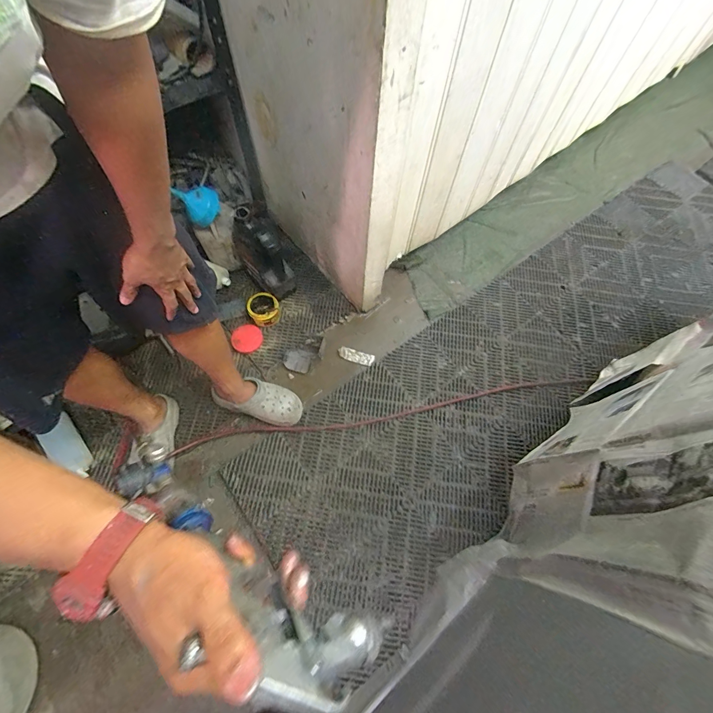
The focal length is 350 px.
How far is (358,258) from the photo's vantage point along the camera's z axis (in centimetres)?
99.7

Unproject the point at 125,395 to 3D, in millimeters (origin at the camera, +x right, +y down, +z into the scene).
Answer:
(-552, 94, 825)

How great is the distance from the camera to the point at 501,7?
67.0 centimetres

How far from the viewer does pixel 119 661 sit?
84.0 cm

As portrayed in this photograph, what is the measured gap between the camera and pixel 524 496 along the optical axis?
756 millimetres

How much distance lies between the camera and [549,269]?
1267 mm

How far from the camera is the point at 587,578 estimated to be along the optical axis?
406 millimetres

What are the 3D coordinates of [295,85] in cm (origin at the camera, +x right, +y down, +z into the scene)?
(-12.9, -57.8, 73.6)

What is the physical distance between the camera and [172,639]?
0.211m

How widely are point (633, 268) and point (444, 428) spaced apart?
89.9 cm

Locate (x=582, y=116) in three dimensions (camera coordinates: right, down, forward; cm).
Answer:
(92.5, -98.6, 141.7)

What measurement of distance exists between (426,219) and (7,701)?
5.170 ft

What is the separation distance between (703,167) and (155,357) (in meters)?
2.038

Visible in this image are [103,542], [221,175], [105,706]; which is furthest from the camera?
[221,175]

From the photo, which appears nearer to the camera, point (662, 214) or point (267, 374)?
point (267, 374)

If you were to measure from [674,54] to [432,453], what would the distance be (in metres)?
1.916

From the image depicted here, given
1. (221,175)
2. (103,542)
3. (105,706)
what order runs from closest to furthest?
1. (103,542)
2. (105,706)
3. (221,175)

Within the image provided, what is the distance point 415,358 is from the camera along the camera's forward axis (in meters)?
1.162

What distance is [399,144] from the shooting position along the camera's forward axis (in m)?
0.708

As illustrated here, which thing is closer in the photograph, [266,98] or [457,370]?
[266,98]

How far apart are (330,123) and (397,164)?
16.4 centimetres

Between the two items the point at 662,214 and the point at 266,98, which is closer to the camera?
the point at 266,98

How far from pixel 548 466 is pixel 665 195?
122.9cm
